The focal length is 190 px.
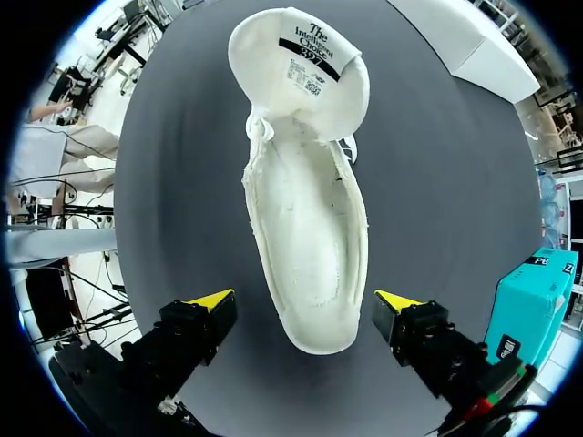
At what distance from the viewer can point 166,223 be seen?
0.21 meters

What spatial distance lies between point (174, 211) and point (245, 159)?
0.398 feet

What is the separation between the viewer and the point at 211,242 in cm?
21.3

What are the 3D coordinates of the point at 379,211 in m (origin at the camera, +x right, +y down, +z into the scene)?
(0.085, -0.014, 0.207)

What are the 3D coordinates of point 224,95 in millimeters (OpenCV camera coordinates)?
(-116, -186, 212)

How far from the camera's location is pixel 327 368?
0.21 m

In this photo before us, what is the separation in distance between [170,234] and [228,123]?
0.553ft

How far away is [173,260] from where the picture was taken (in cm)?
21.6

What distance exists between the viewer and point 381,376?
20.9cm

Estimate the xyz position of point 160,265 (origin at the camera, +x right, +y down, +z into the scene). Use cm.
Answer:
(-21.1, 6.0, 21.7)

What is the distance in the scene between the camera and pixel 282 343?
0.21 m

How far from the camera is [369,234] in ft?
0.68

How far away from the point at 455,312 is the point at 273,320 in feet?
0.90

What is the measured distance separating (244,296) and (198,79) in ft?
1.14

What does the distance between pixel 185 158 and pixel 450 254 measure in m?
0.39

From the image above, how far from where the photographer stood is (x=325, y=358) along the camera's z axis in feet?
0.69

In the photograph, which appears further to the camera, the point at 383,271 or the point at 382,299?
the point at 383,271

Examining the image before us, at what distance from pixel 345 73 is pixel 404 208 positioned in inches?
7.20

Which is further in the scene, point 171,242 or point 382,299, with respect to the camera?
point 171,242

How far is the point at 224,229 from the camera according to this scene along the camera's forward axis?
0.698 ft
